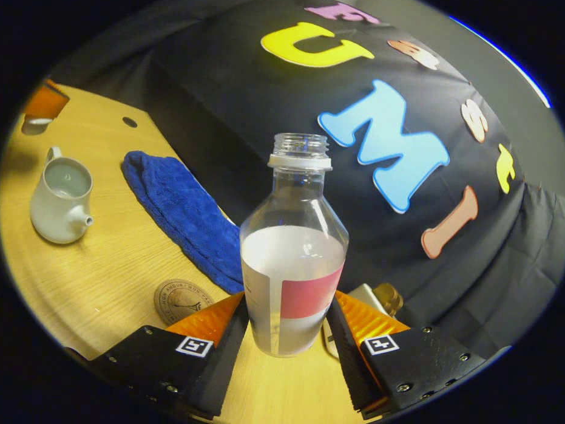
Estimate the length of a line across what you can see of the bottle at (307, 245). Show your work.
Physical size ≈ 5.1 cm
Opposite edges: (240, 245), (348, 245)
Apparent size = 348 - 240 = 108 px
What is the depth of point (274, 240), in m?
0.079
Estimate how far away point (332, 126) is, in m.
0.458
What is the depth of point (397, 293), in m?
0.343
